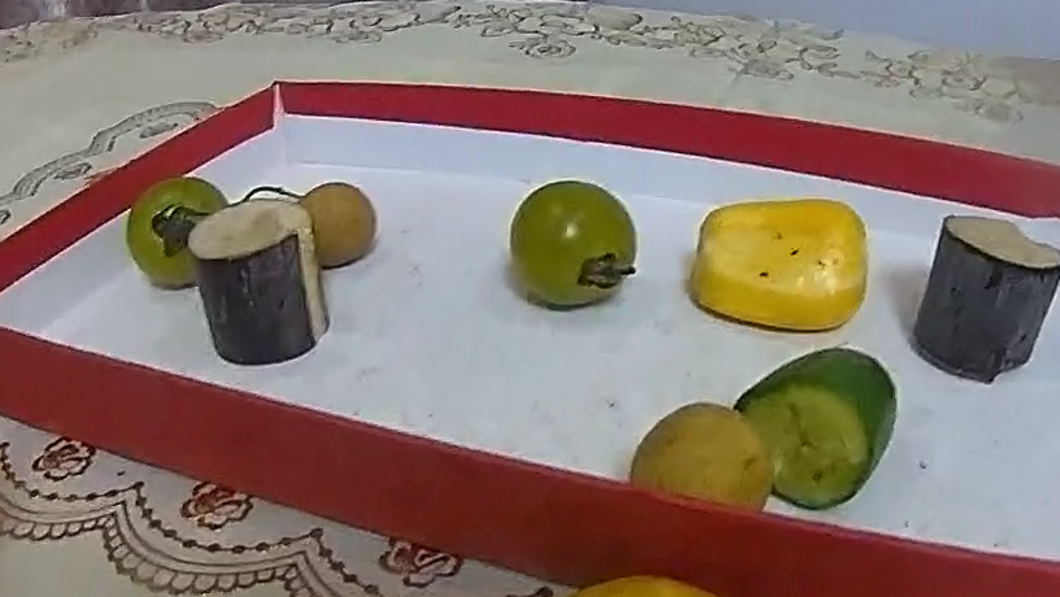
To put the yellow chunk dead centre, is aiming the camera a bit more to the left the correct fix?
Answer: no
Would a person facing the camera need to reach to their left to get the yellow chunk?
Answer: yes
